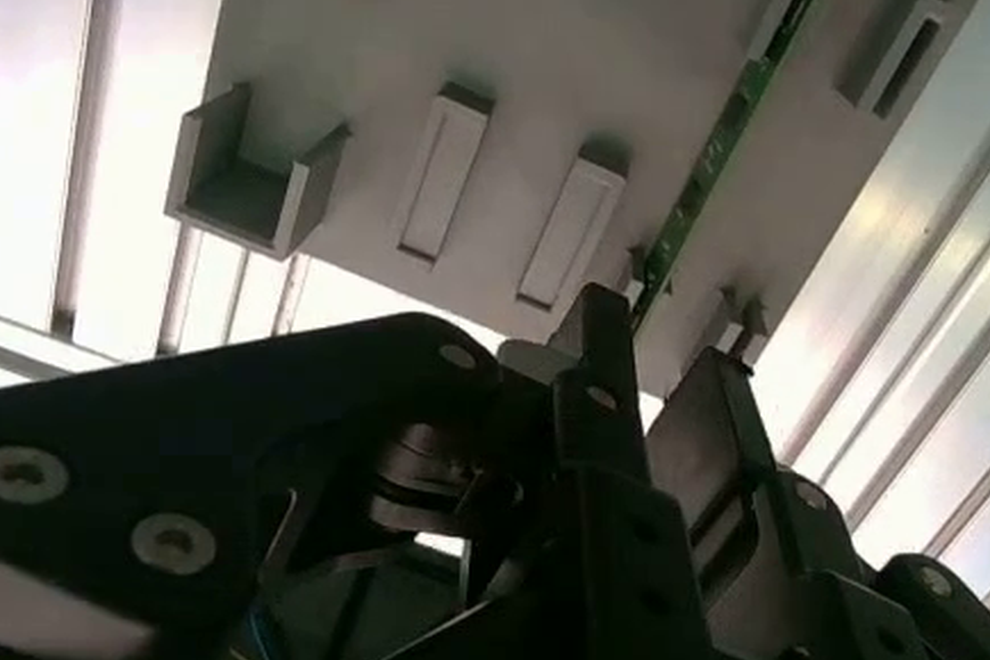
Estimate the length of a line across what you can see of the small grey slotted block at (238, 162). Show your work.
True size ≈ 4.8 cm
Opposite edges: (179, 139), (329, 198)
Size in pixels = √((329 - 179)² + (198 - 139)²) = 161 px
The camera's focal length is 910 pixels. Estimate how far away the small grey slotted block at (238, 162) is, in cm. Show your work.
Distance = focal length · true size / size in pixels = 910 · 4.8 / 161 = 27.1 cm
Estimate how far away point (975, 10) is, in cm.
27.1
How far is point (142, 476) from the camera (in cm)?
7.6
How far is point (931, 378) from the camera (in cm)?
33.8
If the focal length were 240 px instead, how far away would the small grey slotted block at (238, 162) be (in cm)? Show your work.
Distance = focal length · true size / size in pixels = 240 · 4.8 / 161 = 7.2 cm
